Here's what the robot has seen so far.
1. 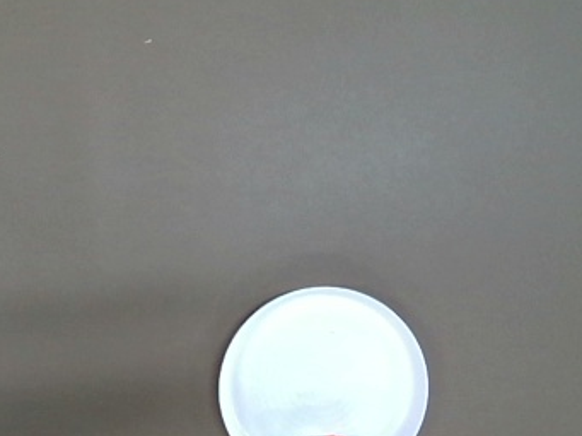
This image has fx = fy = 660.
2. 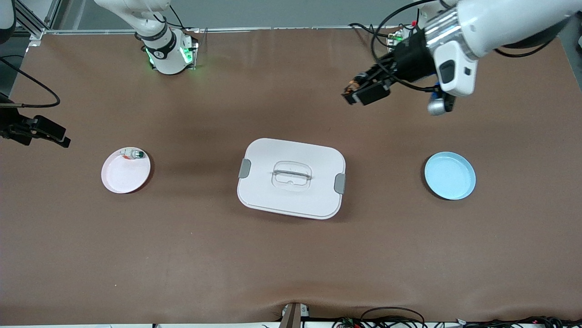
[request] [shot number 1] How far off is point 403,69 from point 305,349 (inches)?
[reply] 10 inches
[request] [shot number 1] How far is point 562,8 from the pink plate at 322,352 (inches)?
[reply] 14 inches
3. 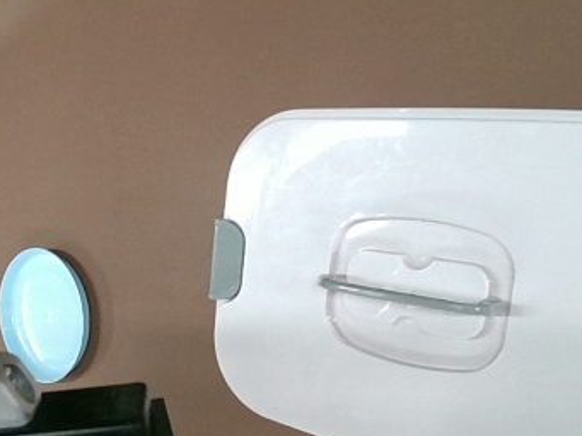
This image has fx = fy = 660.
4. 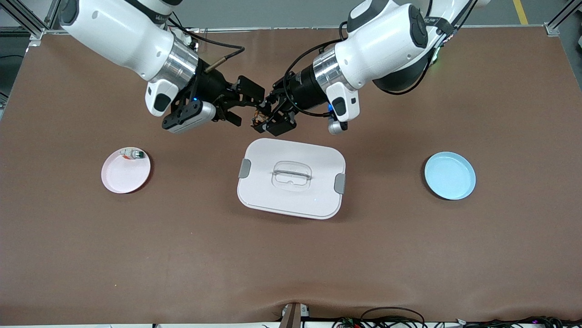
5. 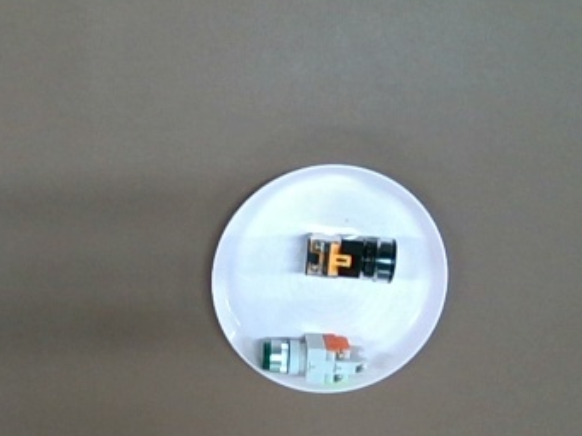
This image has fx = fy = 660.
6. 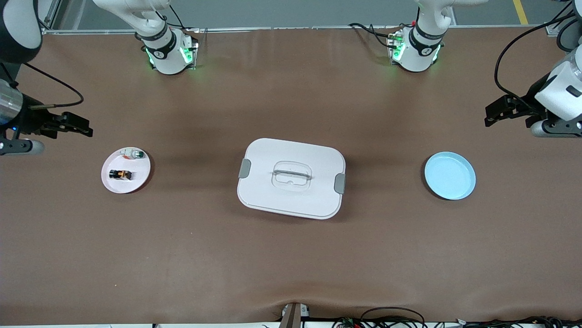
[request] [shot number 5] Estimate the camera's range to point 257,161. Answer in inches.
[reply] 21 inches
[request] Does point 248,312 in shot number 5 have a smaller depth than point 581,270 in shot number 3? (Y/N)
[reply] N
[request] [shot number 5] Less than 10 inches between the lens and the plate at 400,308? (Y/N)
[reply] N
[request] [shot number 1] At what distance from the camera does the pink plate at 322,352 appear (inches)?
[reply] 23 inches
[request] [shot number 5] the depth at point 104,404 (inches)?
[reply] 21 inches
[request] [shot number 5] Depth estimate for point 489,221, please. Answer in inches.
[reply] 21 inches
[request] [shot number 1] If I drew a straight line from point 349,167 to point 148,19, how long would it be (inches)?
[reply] 9 inches
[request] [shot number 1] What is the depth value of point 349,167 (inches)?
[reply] 24 inches
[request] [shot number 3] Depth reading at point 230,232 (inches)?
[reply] 20 inches
